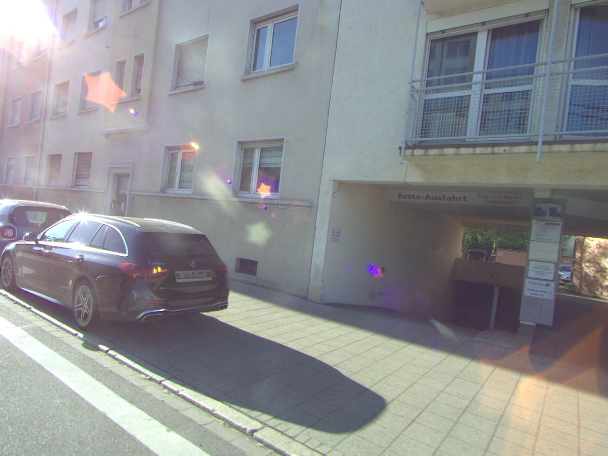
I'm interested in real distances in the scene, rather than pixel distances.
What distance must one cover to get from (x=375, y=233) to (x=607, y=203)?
5.10 meters

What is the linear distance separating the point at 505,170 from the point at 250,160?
598 cm

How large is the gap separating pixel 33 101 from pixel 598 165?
23.4 meters

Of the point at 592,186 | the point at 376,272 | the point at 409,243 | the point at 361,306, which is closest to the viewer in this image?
the point at 592,186

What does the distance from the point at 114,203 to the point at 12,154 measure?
1130cm

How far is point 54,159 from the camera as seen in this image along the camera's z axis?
17.2 metres

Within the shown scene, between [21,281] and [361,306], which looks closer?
[21,281]

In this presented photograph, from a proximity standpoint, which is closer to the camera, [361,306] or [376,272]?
[361,306]

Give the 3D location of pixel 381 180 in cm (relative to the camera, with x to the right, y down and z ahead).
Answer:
(153, -90, 746)

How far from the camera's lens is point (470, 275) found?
16340 mm

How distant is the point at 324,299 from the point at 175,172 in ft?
21.5

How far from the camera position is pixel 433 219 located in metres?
13.7

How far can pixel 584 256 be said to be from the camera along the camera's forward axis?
16.3 m

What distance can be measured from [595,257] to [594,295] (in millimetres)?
1547

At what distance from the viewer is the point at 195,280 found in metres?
4.98

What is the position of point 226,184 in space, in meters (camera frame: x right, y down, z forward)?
(-2.08, -1.13, 10.08)

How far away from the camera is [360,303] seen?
31.2 feet

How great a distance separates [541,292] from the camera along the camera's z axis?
7.12m

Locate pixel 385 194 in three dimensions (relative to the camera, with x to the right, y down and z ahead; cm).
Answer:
(221, -86, 1017)

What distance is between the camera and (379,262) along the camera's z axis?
10.3 meters

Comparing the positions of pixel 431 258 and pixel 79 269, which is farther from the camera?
pixel 431 258

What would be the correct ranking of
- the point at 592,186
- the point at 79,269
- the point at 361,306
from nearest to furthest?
1. the point at 79,269
2. the point at 592,186
3. the point at 361,306

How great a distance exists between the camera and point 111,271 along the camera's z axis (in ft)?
14.9
